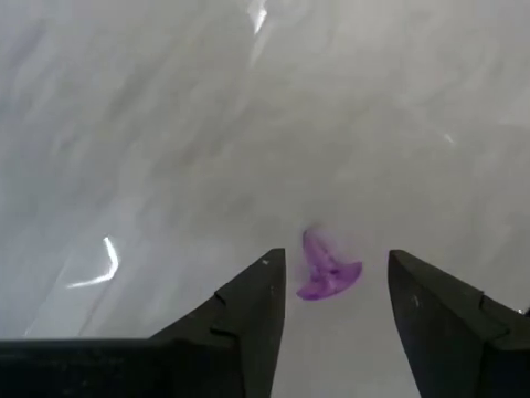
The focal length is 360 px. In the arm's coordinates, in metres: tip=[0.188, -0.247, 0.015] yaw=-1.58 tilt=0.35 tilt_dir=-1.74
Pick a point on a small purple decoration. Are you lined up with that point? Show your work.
Small purple decoration: at (332, 274)
Spot straight below the gripper: (317, 239)
Error right in the image ≈ 0.006 m
Error up in the image ≈ -0.015 m
Image right, in the arm's axes = (cos(yaw), sin(yaw)) = (cos(-1.58), sin(-1.58)) = (-0.009, -1.000)
Image up, in the arm's axes = (-sin(yaw), cos(yaw)) = (1.000, -0.009)
Move = error right × image right + error up × image up = 0.006 × (-0.009, -1.000) + (-0.015) × (1.000, -0.009) = (-0.015, -0.006) m
New position = tip + move = (0.188, -0.247) + (-0.015, -0.006) = (0.173, -0.253) m
Length of the move = √((-0.015)² + (-0.006)²) = 0.016 m
Lined up (within 0.02 m)? 0.016 < 0.02, so yes
